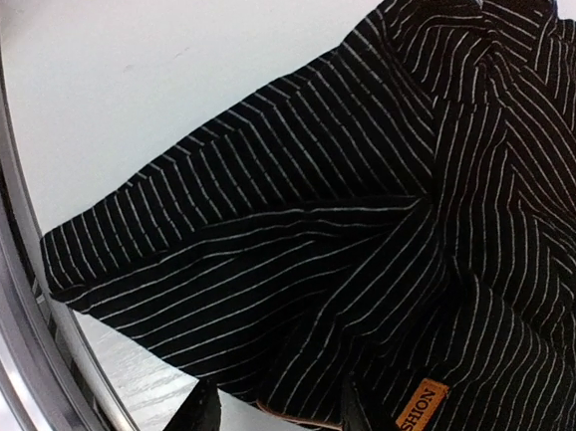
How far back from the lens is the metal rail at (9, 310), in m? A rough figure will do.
0.11 m
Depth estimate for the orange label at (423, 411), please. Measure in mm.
86 mm
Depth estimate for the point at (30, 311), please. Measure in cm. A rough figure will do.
11 cm
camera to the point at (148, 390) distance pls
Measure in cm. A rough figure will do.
11 cm
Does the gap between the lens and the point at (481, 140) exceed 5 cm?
Yes
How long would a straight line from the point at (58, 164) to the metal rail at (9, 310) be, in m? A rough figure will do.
0.06 m
